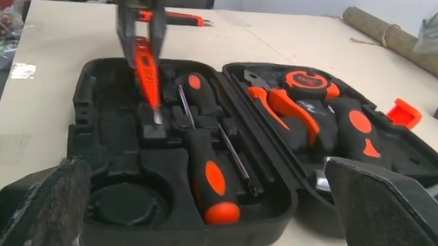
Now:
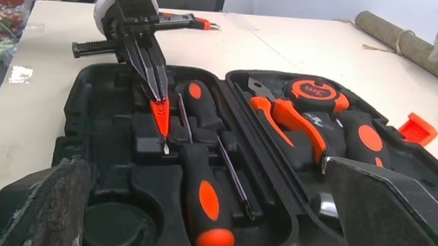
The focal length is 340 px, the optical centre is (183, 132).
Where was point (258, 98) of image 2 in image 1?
[255, 88]
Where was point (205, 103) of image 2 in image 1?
[204, 93]
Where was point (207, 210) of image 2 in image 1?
[214, 187]
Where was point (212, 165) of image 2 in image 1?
[215, 149]
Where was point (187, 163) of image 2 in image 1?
[192, 146]
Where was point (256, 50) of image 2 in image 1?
[249, 45]
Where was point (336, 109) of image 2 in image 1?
[328, 97]
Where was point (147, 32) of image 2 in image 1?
moved
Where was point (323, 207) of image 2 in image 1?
[319, 183]
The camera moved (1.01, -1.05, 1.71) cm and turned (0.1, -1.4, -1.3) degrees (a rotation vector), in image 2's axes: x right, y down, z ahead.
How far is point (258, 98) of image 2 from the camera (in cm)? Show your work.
Match in image 1: (255, 88)
Lens distortion: small
Without the rotation = (255, 88) rotated by (-0.1, 1.4, 1.3) degrees = (265, 90)
Parallax in y = 90 − 98 = -8 px, too small to triangulate
Estimated depth ≈ 33.1 cm
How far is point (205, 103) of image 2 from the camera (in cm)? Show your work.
Match in image 1: (204, 93)
Lens distortion: small
Without the rotation = (204, 93) rotated by (-0.1, 1.4, 1.3) degrees = (213, 94)
Parallax in y = 94 − 103 = -9 px, too small to triangulate
Estimated depth ≈ 31.4 cm
